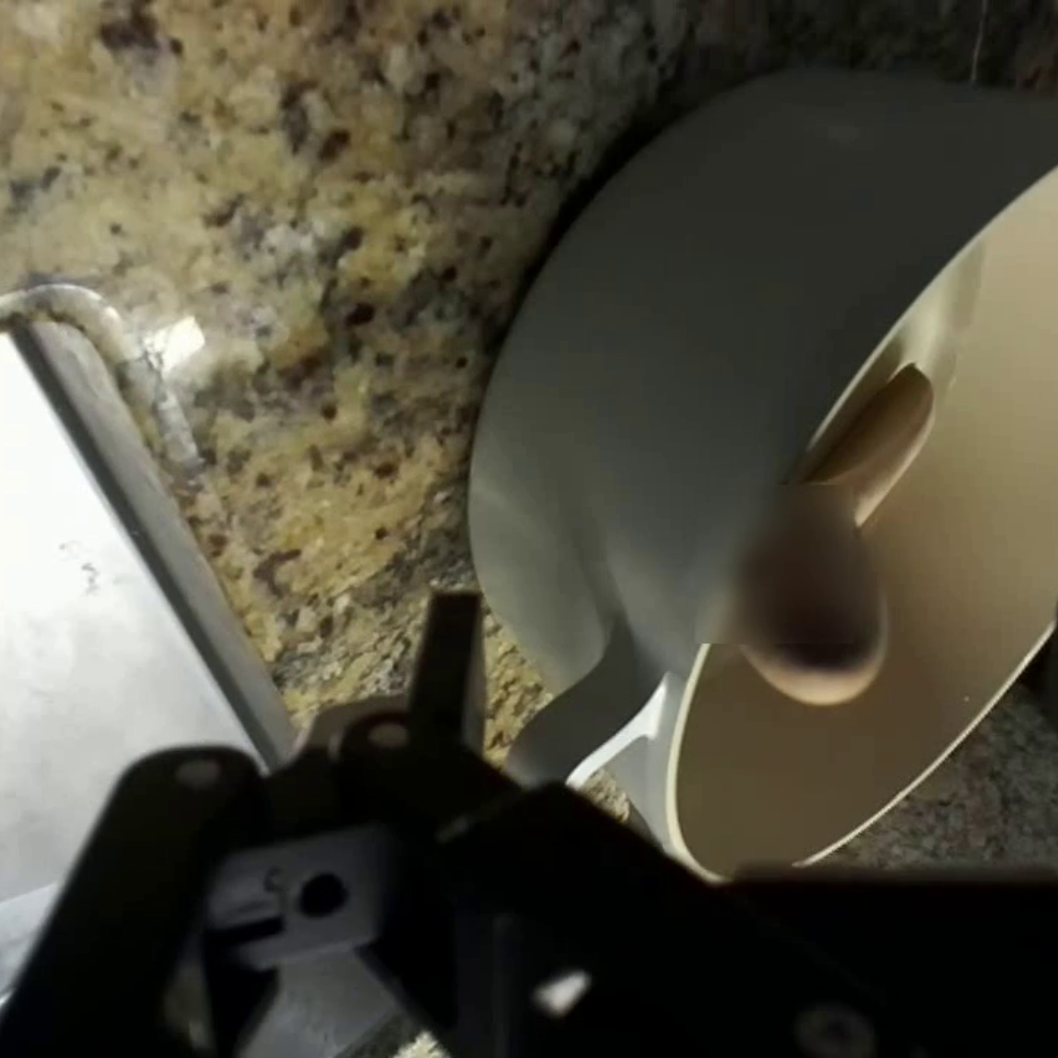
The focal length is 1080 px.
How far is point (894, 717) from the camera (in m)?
0.414
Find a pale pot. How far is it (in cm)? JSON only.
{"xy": [686, 324], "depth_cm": 24.9}
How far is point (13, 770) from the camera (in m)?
0.464
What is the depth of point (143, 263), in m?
0.224
